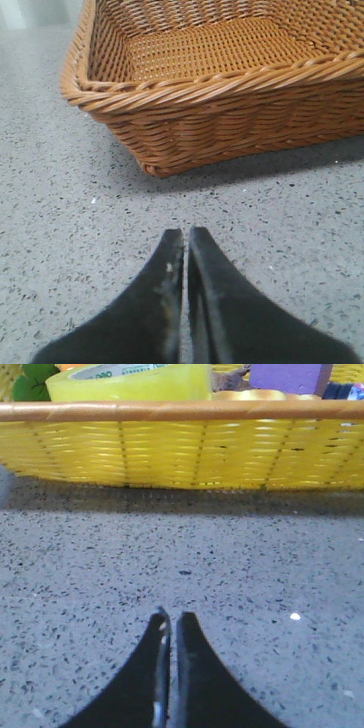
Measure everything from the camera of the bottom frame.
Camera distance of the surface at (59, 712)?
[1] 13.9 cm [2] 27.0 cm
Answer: [1] 13.9 cm
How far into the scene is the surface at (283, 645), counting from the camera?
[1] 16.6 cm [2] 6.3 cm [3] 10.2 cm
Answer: [1] 16.6 cm
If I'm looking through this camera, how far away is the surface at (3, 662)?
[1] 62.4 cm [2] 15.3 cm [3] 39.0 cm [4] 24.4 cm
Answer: [2] 15.3 cm
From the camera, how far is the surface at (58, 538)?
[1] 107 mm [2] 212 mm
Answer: [2] 212 mm
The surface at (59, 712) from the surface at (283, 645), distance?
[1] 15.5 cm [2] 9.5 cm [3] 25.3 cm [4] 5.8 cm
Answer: [2] 9.5 cm
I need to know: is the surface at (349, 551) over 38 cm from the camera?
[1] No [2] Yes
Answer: [1] No
